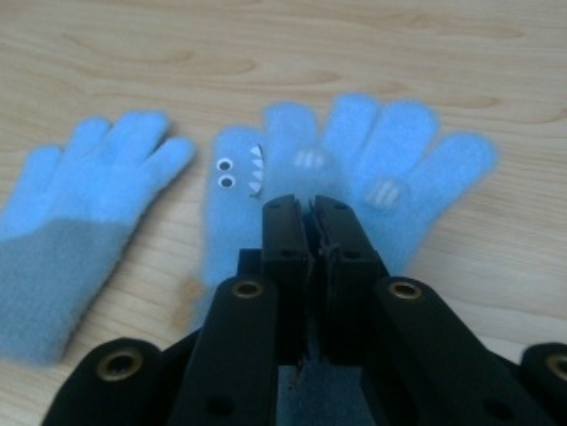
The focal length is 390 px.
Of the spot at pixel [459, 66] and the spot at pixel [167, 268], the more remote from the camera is the spot at pixel [459, 66].
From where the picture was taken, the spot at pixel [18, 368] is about 14.8 cm away.
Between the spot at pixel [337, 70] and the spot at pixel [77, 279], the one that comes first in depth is the spot at pixel [77, 279].
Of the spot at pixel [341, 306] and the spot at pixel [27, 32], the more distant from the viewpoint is the spot at pixel [27, 32].
